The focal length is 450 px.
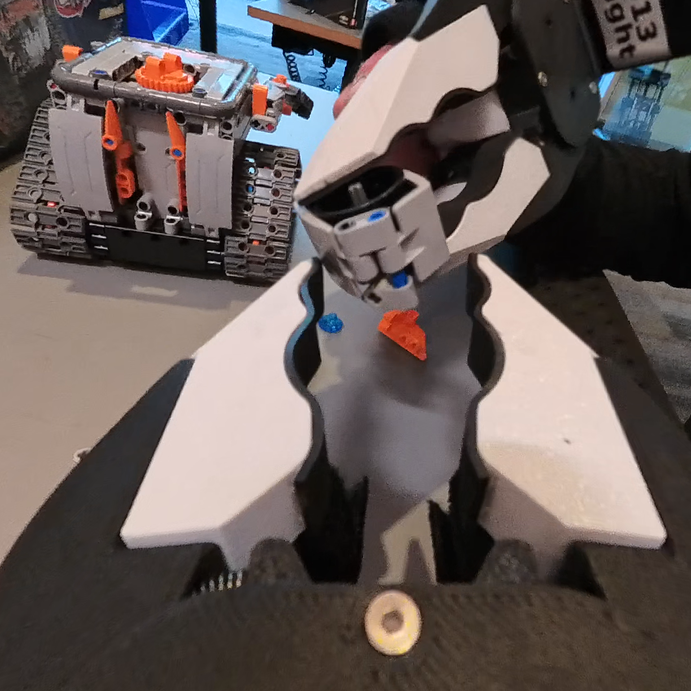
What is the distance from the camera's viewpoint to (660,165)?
31.9 centimetres

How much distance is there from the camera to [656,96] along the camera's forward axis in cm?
342.7

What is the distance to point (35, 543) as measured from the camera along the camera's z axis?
6.8cm

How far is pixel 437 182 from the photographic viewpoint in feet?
0.659

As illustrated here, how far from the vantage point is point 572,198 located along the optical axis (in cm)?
31.0

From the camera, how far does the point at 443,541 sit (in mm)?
211

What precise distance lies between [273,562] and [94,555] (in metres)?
0.024

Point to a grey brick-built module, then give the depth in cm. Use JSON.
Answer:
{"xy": [374, 234], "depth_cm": 11.8}

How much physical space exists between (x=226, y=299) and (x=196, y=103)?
0.117 meters

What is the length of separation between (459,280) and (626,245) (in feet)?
0.440

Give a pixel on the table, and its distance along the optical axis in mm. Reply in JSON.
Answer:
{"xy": [1, 381], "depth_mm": 239}

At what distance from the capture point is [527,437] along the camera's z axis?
7.4cm

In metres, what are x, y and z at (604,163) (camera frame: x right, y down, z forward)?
(0.193, -0.136, 0.306)

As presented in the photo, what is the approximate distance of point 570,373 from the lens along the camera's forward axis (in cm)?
8.4

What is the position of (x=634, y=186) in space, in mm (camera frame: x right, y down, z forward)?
(220, -121, 312)
